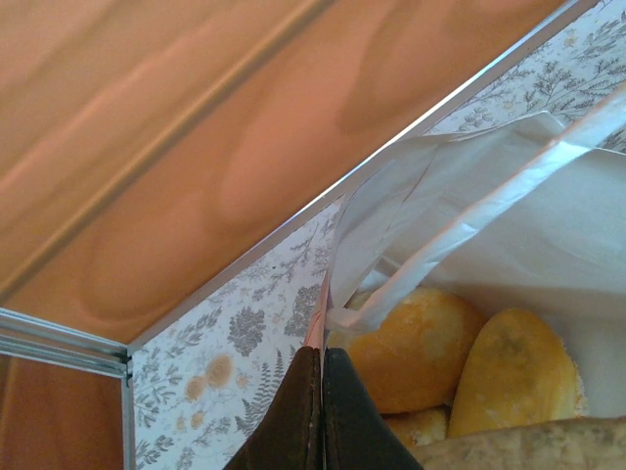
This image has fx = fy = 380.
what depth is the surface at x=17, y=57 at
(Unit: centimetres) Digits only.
32.0
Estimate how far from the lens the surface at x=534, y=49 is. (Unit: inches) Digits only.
17.3
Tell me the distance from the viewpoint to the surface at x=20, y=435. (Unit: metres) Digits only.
0.446
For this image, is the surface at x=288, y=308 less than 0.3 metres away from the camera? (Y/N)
N
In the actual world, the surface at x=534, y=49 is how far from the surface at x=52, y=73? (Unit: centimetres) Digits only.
50.7
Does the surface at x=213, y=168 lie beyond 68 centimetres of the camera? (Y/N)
N
